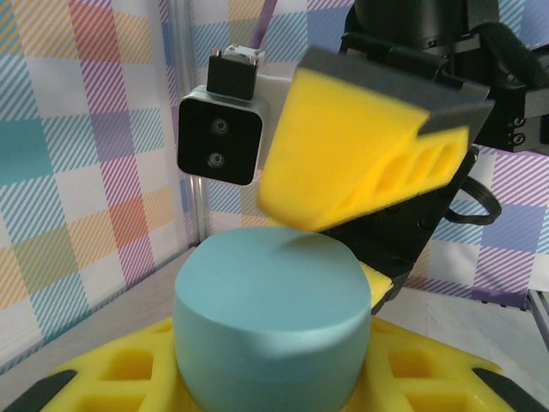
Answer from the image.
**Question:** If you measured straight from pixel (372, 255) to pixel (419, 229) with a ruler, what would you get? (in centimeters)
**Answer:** 2 cm

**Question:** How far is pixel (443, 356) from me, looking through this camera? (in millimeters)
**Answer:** 62 mm

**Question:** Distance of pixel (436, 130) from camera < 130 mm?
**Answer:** yes

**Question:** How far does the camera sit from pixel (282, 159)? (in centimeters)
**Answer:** 8 cm

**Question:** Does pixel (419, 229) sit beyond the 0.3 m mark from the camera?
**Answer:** no

